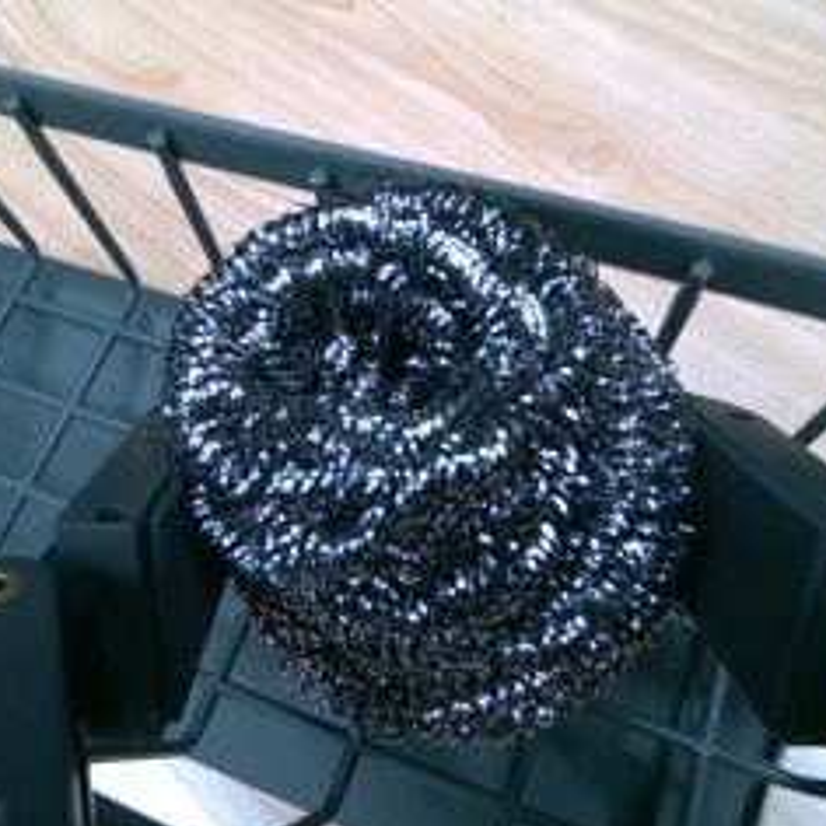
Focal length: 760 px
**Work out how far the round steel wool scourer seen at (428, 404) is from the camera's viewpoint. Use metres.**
0.074 m

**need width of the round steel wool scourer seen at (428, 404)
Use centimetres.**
4.9 cm

